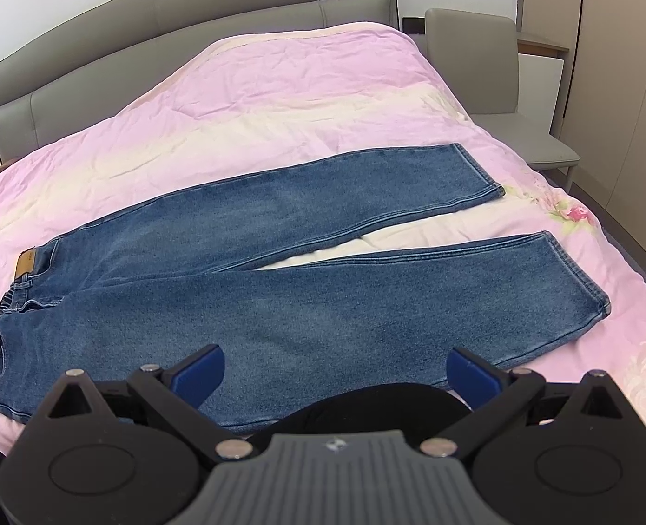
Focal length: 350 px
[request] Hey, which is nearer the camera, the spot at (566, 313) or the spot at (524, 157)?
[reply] It looks like the spot at (566, 313) is nearer.
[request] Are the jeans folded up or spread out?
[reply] Spread out flat
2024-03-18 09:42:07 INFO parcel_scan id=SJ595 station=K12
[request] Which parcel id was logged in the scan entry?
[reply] SJ595
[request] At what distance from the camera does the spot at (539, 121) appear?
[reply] Depth: 147.5 cm.
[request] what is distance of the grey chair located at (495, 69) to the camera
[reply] About 111.9 cm.
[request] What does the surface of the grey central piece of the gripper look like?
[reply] It is covered with straight parallel ridges.
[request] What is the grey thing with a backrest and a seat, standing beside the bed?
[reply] A chair
